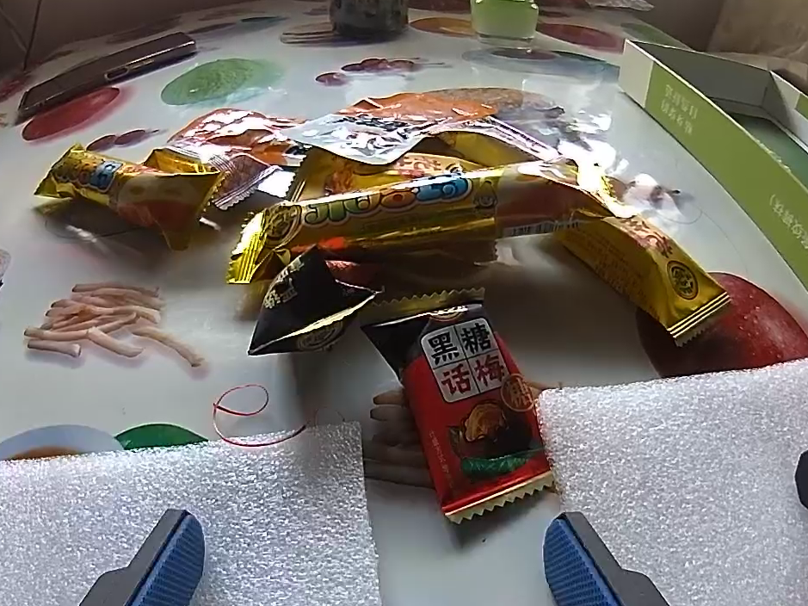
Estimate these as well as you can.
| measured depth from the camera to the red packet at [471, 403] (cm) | 13 |
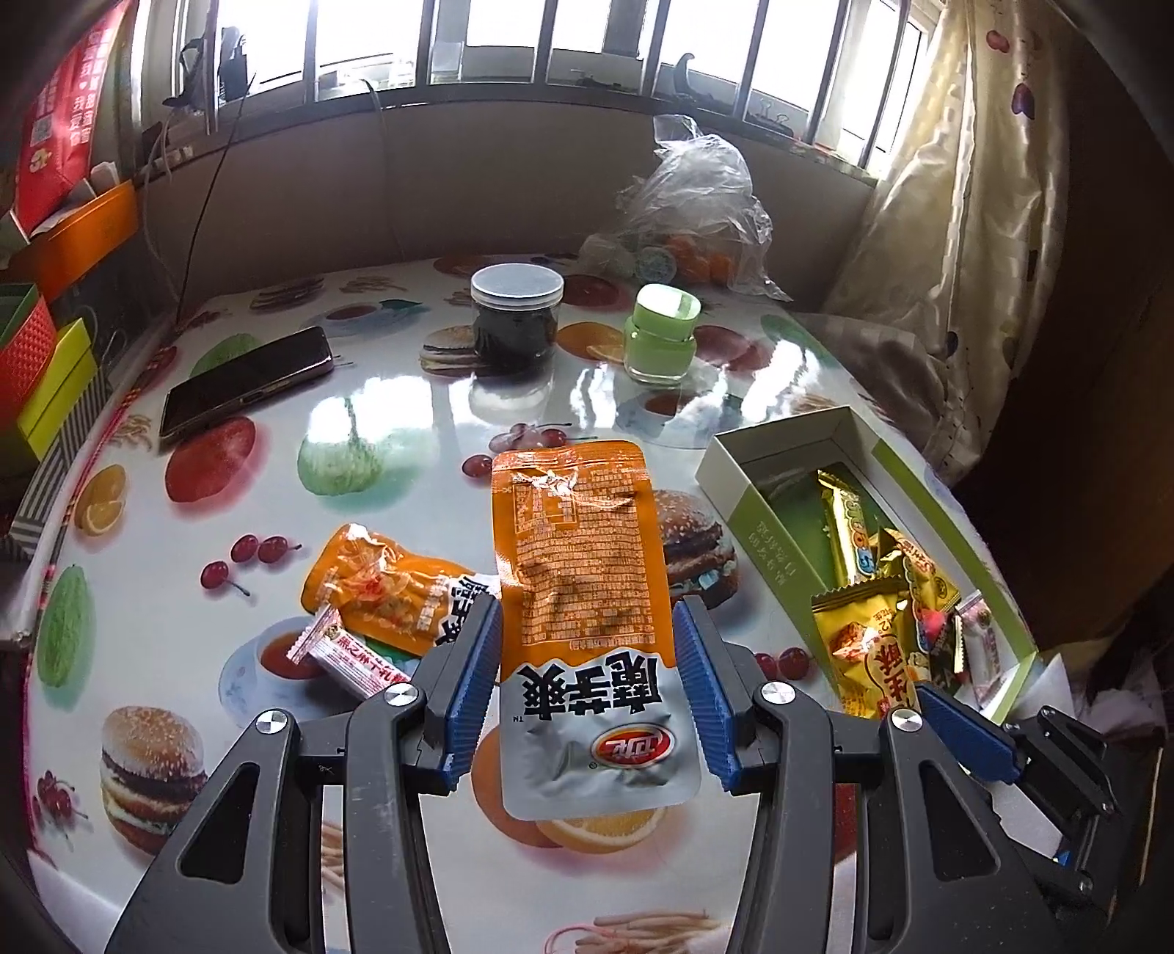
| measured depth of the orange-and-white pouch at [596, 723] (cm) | 11 |
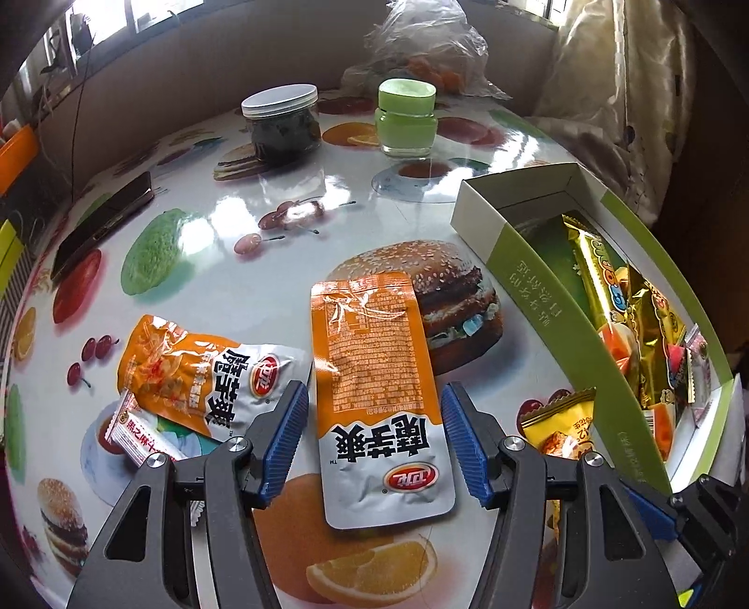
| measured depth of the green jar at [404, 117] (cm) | 19 |
